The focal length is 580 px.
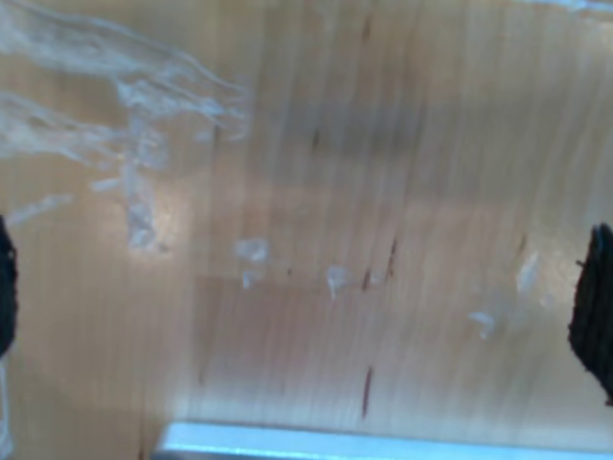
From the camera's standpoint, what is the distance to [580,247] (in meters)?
0.132

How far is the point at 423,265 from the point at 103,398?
91 millimetres

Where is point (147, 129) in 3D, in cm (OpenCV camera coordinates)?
(-3.5, -2.1, 12.4)

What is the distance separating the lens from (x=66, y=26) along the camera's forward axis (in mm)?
116

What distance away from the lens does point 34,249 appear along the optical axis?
137 mm

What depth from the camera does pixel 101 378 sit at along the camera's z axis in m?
0.152

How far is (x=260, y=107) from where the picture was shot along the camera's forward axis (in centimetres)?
12.1

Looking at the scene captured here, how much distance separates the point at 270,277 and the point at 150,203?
0.105ft

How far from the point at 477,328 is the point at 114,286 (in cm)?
8.8

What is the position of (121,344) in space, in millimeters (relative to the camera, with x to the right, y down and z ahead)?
(-48, 29, 147)

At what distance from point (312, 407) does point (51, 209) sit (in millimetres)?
81

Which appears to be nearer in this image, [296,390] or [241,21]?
[241,21]

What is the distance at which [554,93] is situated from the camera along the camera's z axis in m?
0.118

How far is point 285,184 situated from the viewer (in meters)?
0.128

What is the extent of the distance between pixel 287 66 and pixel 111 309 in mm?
73

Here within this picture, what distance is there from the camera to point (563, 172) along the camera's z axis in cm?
12.5

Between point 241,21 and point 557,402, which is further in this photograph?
point 557,402

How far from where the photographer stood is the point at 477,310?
0.139 m

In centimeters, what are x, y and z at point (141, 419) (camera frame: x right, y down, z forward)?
(-4.6, 5.1, 15.8)
